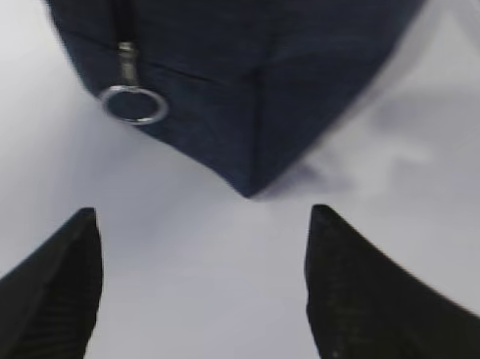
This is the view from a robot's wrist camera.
The sideways and vertical offset from the gripper's axis to the zipper slider at (x=127, y=53) is 1 inch left and 1 inch up.
